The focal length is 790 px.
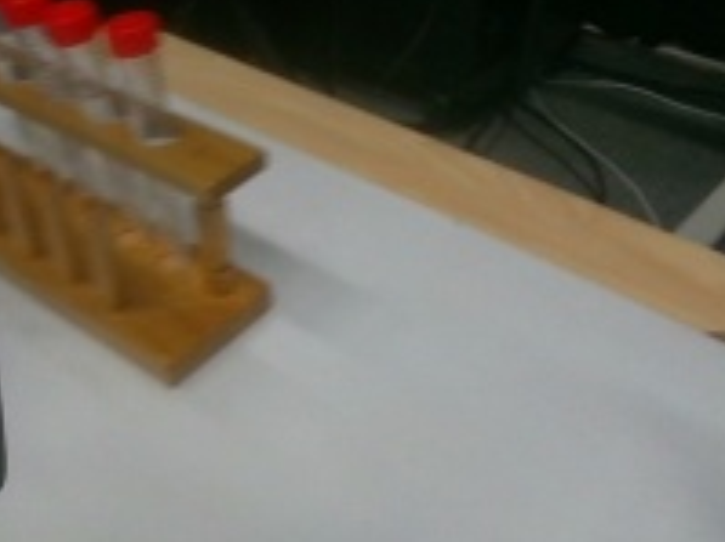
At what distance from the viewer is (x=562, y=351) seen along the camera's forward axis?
364 mm

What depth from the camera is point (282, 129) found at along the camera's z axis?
54.9 centimetres

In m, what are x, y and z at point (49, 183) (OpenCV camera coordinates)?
(-0.131, -0.037, 0.323)

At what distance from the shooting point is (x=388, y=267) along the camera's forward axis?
40.4 centimetres

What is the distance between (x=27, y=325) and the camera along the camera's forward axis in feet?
1.164

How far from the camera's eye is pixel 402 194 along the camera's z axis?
1.617 ft

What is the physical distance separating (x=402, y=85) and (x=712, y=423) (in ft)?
4.712

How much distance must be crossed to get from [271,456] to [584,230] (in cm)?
25.2

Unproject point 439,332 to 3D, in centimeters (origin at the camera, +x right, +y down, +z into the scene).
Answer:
(3.4, 2.9, 36.8)

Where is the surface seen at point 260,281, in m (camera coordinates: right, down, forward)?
(-0.048, 0.005, 0.364)

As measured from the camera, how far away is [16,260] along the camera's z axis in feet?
1.202

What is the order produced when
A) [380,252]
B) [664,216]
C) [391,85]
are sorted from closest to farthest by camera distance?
[380,252], [664,216], [391,85]

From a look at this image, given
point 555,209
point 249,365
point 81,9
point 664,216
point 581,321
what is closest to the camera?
point 81,9

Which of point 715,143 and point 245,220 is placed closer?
point 245,220

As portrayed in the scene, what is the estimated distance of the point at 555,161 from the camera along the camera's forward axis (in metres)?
1.711

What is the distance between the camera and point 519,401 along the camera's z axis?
338 mm

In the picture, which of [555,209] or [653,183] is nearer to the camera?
[555,209]

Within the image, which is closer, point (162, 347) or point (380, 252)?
point (162, 347)

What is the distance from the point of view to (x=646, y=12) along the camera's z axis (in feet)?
6.849

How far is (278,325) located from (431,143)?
0.225 meters

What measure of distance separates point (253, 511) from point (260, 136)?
276 millimetres

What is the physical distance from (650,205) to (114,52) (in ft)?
4.752

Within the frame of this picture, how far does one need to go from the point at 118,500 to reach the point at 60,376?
0.072 meters
